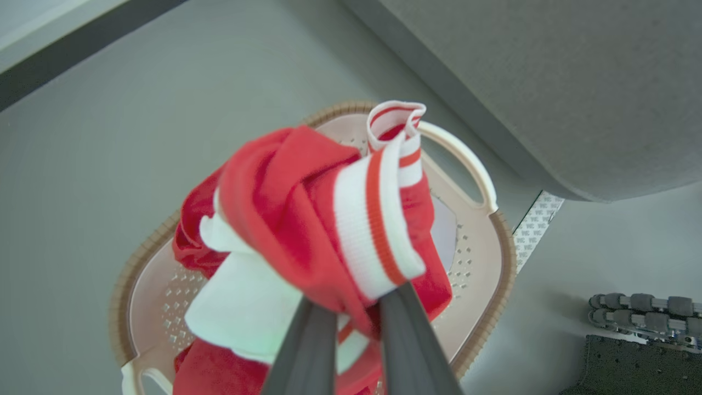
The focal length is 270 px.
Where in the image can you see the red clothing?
(307, 219)

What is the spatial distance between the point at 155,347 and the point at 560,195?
480 millimetres

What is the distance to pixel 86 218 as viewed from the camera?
12.27 inches

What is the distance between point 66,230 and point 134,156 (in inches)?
4.59

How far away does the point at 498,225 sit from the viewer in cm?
22.7

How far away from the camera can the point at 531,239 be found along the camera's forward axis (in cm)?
42.0

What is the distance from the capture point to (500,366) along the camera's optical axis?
0.37 meters

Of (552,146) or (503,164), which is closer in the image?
(552,146)

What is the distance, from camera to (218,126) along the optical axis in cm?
36.7

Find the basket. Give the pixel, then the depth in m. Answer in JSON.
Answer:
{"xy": [487, 285], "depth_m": 0.230}

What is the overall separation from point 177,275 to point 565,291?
0.53 m

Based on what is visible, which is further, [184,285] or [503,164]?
[503,164]

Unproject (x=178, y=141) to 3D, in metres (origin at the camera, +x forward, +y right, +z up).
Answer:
(0.353, -0.232, 0.091)

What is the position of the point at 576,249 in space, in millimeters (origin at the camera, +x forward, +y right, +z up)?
(431, 373, -68)

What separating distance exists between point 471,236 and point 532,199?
0.25 meters

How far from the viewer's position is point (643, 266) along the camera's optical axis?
44.3cm

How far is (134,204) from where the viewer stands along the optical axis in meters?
0.33

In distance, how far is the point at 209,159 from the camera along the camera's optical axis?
1.164 ft

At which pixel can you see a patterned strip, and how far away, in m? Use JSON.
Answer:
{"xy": [535, 227], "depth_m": 0.424}

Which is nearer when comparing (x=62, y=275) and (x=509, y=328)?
(x=62, y=275)
